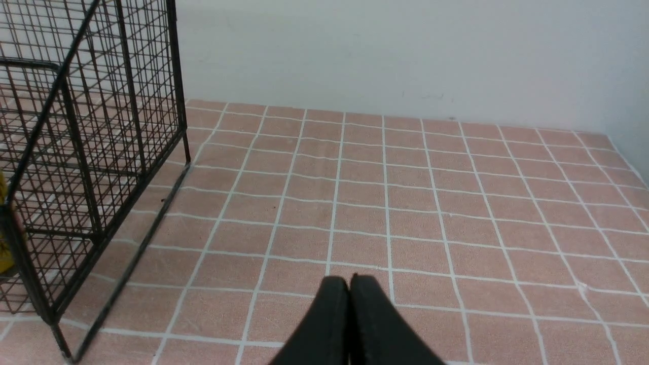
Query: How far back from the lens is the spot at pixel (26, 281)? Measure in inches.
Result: 9.1 inches
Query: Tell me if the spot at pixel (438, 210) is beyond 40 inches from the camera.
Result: no
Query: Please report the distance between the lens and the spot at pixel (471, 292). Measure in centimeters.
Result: 34.0 centimeters
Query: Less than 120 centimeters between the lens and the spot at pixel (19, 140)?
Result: yes
